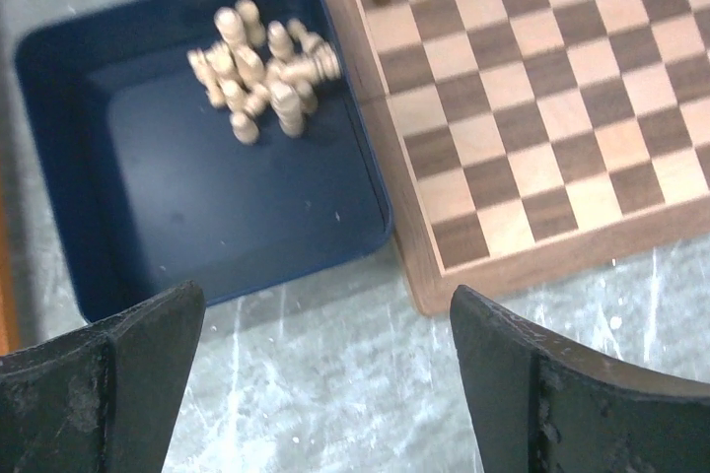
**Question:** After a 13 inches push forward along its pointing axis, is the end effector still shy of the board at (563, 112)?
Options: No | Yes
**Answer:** No

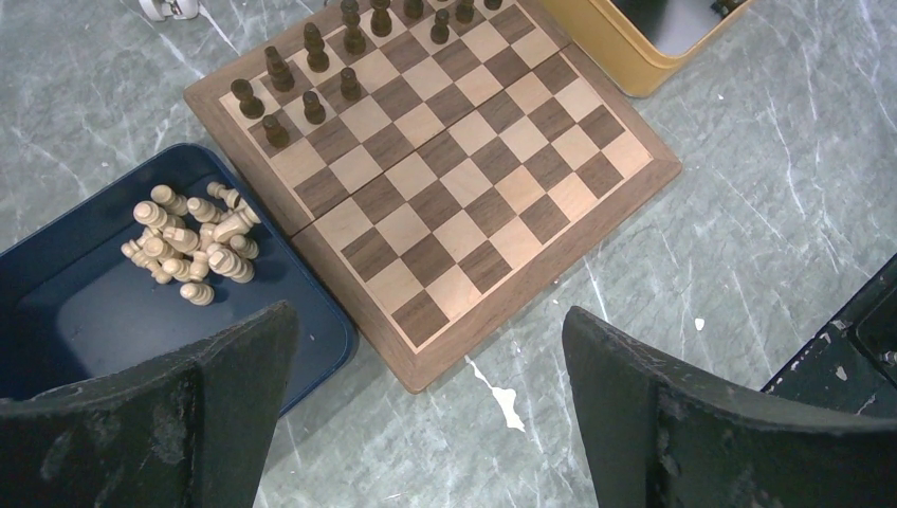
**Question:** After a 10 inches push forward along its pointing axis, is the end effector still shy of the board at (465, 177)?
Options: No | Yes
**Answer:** No

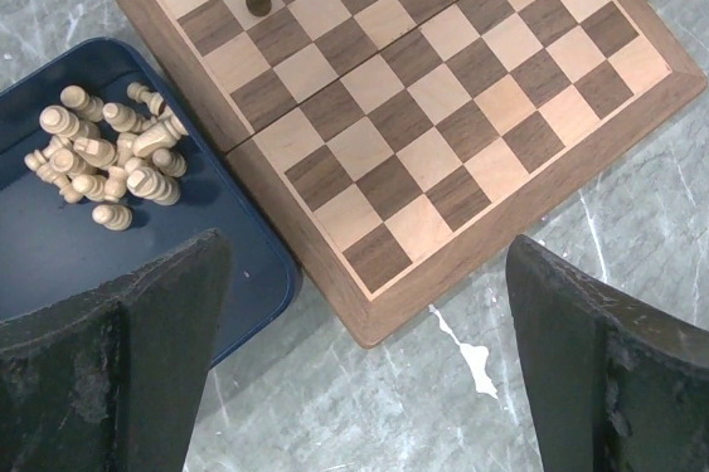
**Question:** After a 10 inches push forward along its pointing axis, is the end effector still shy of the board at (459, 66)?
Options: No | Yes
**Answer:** No

